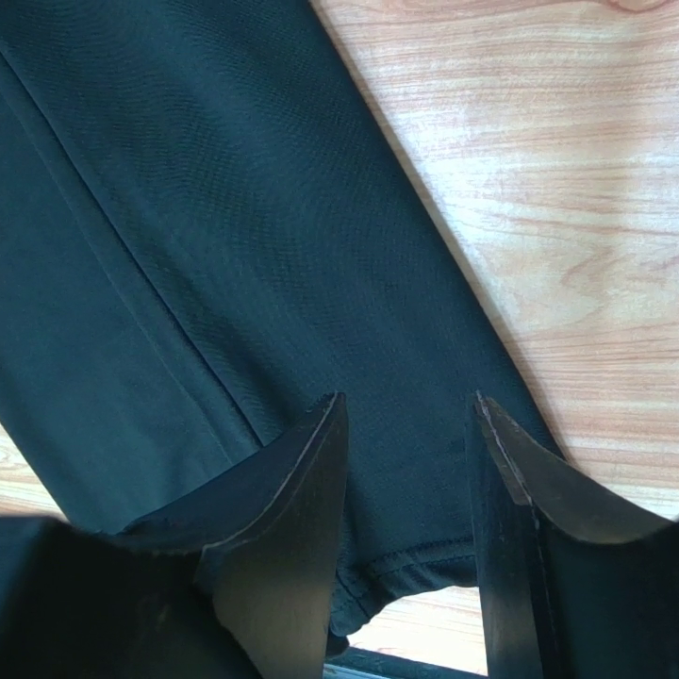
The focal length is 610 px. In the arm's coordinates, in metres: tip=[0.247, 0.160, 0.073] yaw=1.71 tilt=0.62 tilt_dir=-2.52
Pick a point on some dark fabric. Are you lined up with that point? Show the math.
Dark fabric: at (109, 166)
Going straight down, the gripper lands at: (461, 331)
Gap right in the image ≈ -0.132 m
Gap up in the image ≈ 0.053 m
Image right, in the arm's axes = (cos(yaw), sin(yaw)) = (cos(1.71), sin(1.71)) = (-0.139, 0.990)
Image up, in the arm's axes = (-sin(yaw), cos(yaw)) = (-0.990, -0.139)
Move = gap right × image right + gap up × image up = -0.132 × (-0.139, 0.990) + 0.053 × (-0.990, -0.139) = (-0.034, -0.138) m
Target = tip + move = (0.247, 0.160) + (-0.034, -0.138) = (0.213, 0.022) m
Distance to move = √((-0.034)² + (-0.138)²) = 0.142 m
Lined up (within 0.02 m)? 0.142 ≥ 0.02, so no
